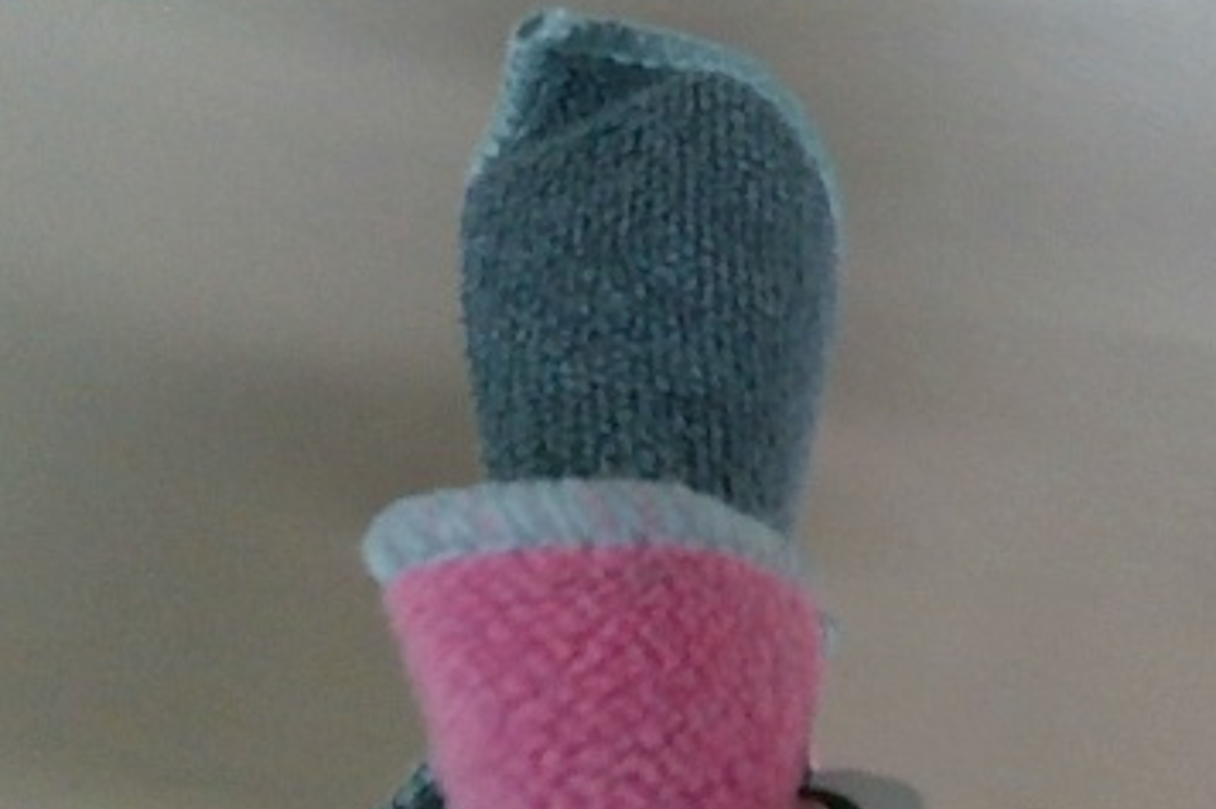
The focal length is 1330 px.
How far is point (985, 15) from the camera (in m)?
0.310
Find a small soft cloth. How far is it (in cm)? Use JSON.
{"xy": [606, 622], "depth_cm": 10.6}
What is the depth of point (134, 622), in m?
0.360
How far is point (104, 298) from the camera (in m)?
0.341
